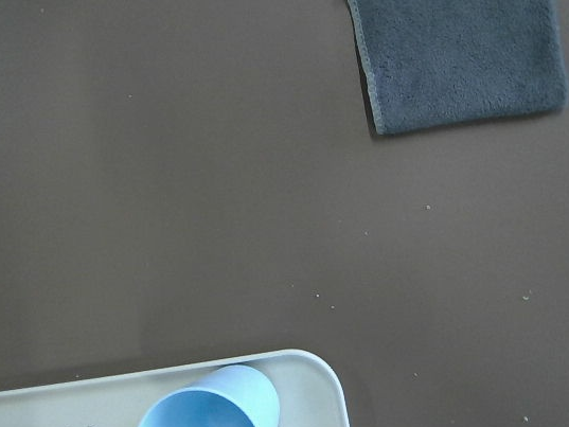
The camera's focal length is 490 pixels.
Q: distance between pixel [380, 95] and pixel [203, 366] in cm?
Roughly 22 cm.
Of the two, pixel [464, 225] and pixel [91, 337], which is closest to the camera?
Pixel [464, 225].
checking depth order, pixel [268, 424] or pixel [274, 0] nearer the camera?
Pixel [268, 424].
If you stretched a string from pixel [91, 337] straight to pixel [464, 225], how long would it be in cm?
Roughly 28 cm.
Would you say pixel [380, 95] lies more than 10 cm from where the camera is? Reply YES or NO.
YES.
